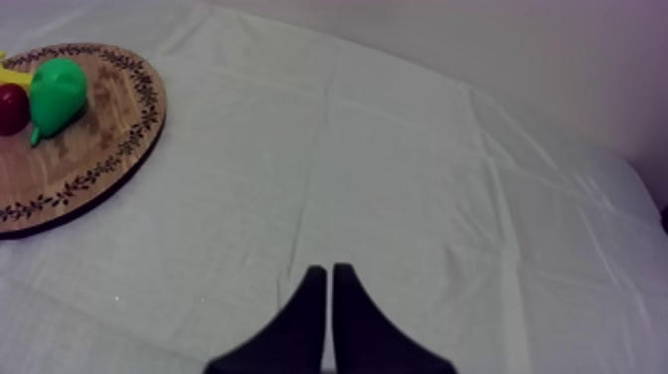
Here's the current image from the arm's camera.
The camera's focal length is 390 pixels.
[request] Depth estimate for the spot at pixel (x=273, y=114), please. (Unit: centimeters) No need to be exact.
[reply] 42 cm.
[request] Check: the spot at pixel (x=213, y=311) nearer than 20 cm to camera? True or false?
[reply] False.
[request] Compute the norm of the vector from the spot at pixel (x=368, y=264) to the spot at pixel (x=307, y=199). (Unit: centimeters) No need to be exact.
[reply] 8 cm.
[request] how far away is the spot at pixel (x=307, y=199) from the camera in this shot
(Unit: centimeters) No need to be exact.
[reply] 35 cm.
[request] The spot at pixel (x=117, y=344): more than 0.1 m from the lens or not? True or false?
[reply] True.
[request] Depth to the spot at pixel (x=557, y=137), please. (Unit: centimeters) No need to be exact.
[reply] 60 cm.
